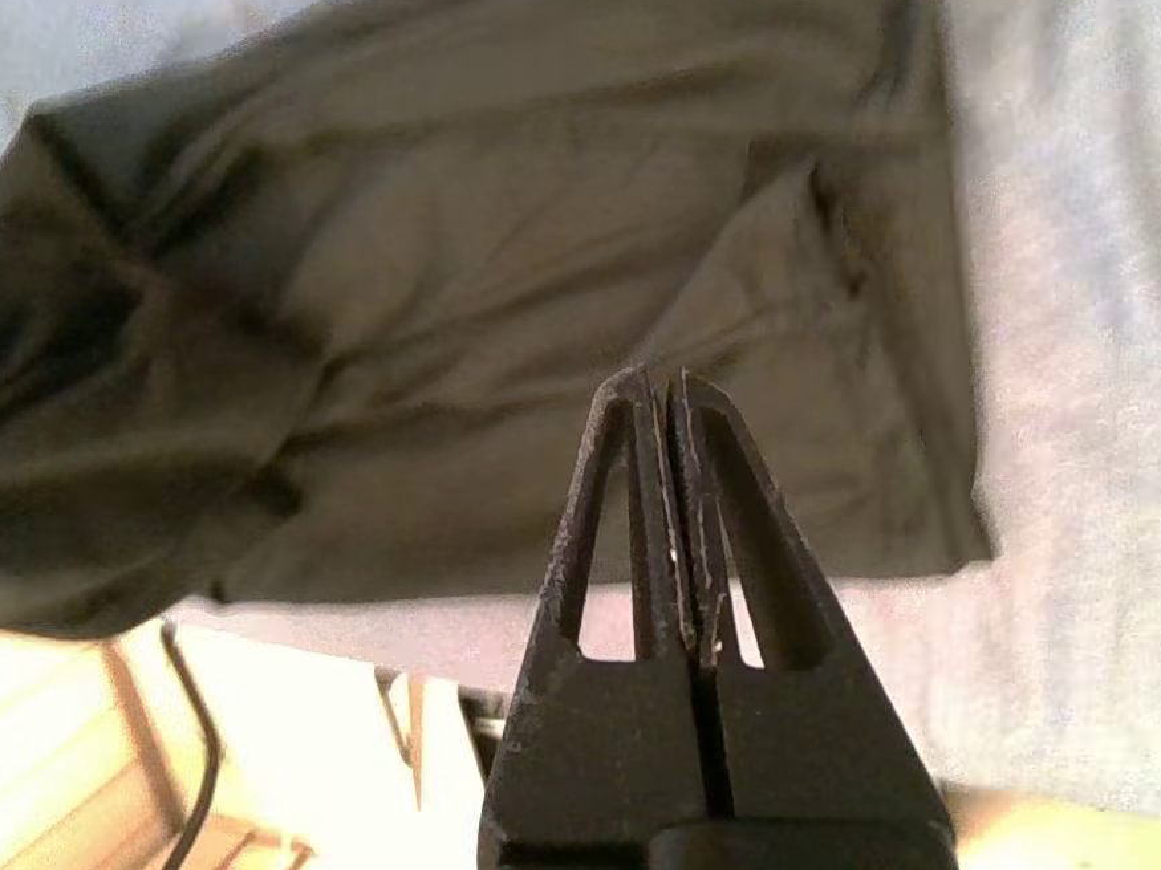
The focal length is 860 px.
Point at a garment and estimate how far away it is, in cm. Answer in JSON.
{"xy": [565, 167], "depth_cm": 28.4}
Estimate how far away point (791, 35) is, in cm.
23.6
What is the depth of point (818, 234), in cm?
24.3
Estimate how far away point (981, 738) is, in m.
0.318
